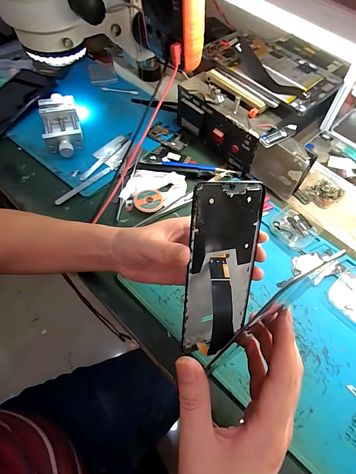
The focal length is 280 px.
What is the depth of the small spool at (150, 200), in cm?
42.6
